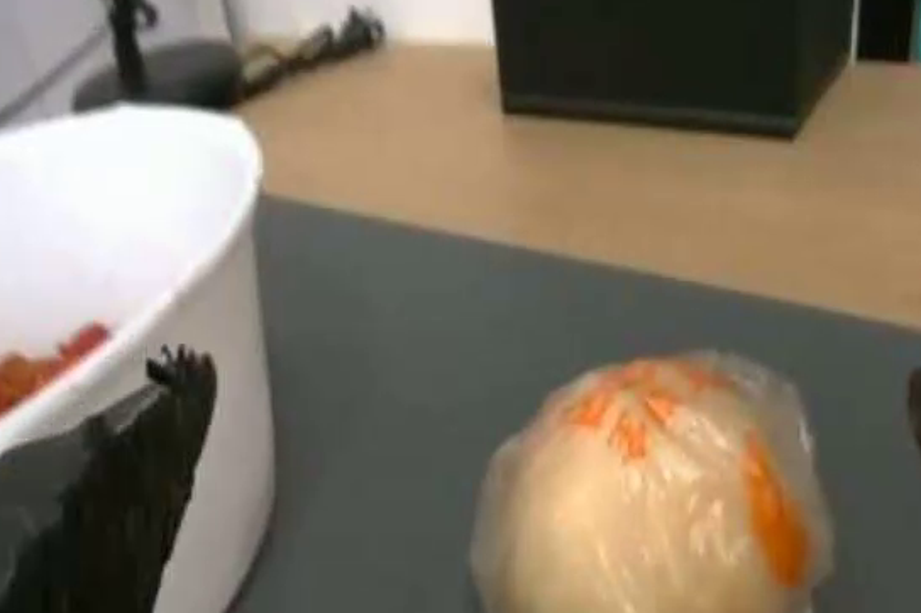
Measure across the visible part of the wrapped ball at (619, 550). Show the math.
True size ≈ 9.8 cm
Endpoints: (476, 588), (824, 497)
Size in pixels = √((824 − 476)² + (588 − 497)²) = 360 px
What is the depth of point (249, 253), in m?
0.26
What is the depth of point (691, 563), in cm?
19.8
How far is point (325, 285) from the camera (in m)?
0.43
